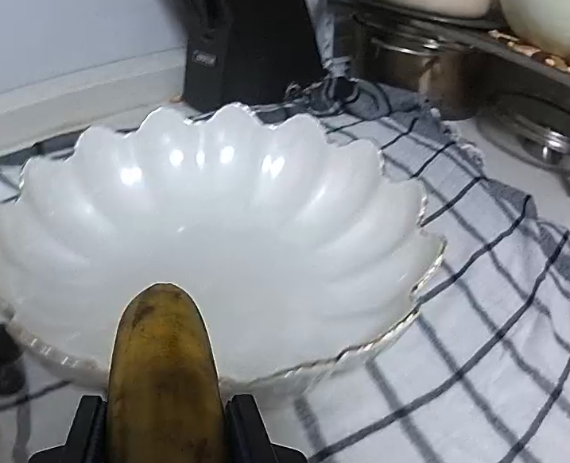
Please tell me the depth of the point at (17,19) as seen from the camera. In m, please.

Its depth is about 0.445 m.

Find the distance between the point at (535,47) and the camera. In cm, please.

Maybe 48.9 cm.

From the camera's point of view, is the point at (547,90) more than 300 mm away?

Yes.

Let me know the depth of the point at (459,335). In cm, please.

31.2 cm.

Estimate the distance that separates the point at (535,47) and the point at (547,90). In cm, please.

15.2 cm or so.

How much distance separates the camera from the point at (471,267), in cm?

The camera is 36.8 cm from the point at (471,267).

